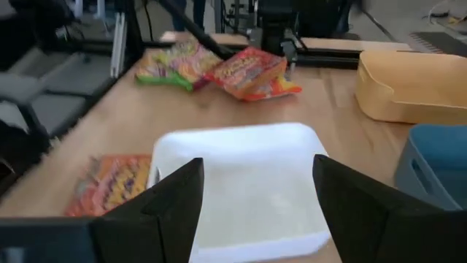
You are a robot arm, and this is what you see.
- L/R of the white tray at (261,223) w.r.t. gripper: right
- the packet at (255,66) left/right of gripper: right
- the blue-grey bin at (440,141) sideways distance from gripper: right: 27.9 centimeters
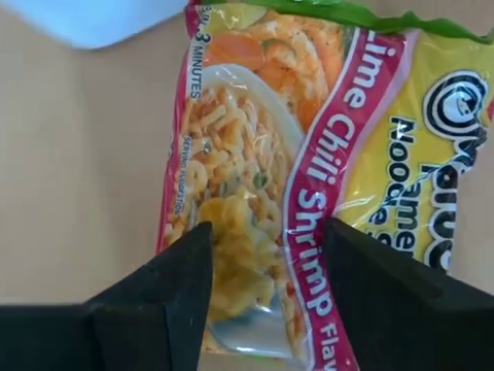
- L/R of the packet at (336,98) w.r.t. gripper: right
